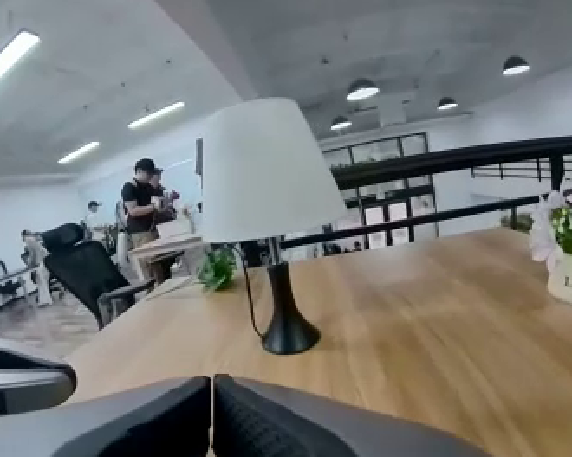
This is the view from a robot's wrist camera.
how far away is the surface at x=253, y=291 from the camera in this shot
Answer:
0.73 metres
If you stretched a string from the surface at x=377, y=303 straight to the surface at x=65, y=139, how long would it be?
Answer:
7.51 metres
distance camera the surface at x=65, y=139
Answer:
4.90 metres
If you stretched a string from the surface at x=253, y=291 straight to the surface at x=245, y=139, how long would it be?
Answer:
0.50 metres
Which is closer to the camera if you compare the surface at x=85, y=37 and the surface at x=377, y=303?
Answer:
The surface at x=377, y=303
